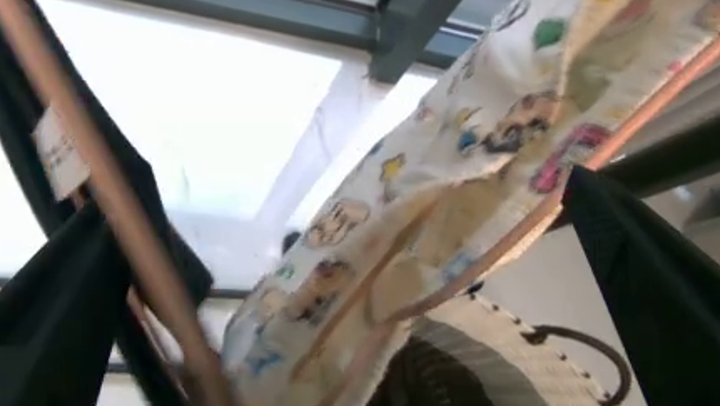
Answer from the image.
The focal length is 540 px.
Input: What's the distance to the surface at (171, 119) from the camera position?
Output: Around 110.7 cm.
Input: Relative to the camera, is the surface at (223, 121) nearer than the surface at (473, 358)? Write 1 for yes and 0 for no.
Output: 0
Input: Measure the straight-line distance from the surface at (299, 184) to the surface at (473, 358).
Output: About 49.8 cm.
